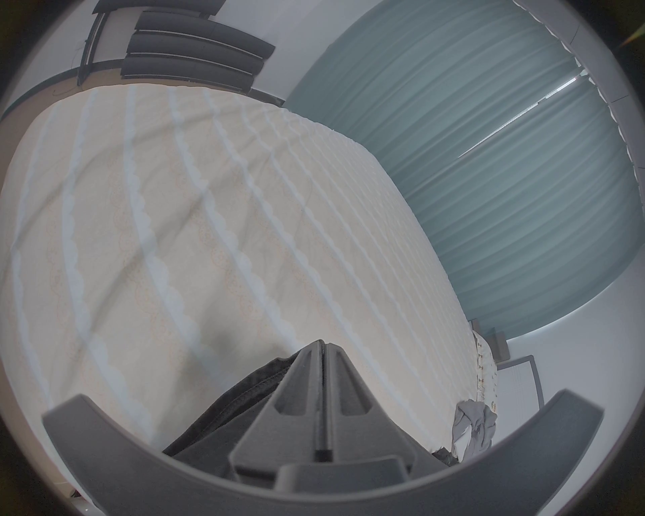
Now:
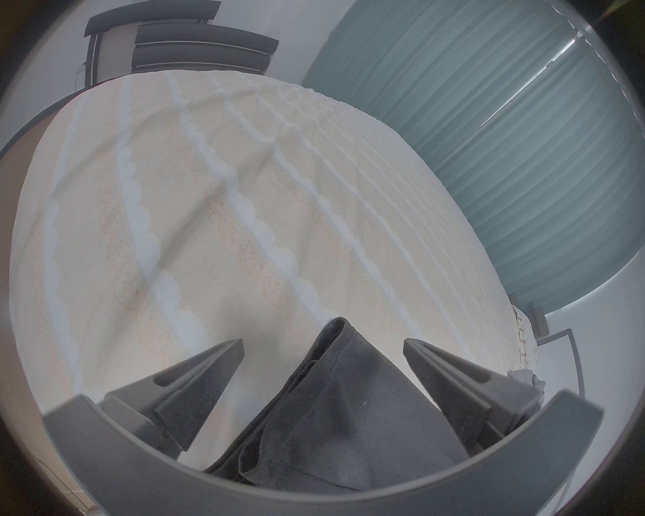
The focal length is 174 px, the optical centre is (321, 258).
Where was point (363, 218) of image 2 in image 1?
[290, 271]
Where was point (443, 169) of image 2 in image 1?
[417, 195]
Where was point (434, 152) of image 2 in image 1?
[410, 176]
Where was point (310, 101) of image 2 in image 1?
[277, 123]
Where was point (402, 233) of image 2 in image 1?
[338, 283]
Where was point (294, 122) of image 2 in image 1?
[244, 154]
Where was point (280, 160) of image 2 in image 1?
[208, 209]
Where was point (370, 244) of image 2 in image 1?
[290, 301]
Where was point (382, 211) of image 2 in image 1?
[318, 259]
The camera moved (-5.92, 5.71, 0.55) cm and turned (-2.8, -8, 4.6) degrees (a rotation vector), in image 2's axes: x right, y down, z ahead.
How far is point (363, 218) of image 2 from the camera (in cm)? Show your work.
Same point in image 1: (290, 271)
Lens distortion: small
With the camera's turn undone = (290, 271) rotated by (2.8, 8, -4.6) degrees = (315, 264)
Disparity in x = 315 - 363 = -48 px
Pixels from centre = 315 - 321 = -6 px
Depth = (focal length · move right - pixels from centre · move ahead) / disparity = (174 · (-5.92) - (-6) · 0.55) / (-48) = (-1030.08 - (-3.3)) / (-48) = -1026.78 / (-48) = 21.4 cm
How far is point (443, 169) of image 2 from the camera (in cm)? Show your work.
Same point in image 1: (417, 195)
Lens distortion: too large to triangulate
Estimated depth ≈ 107.1 cm
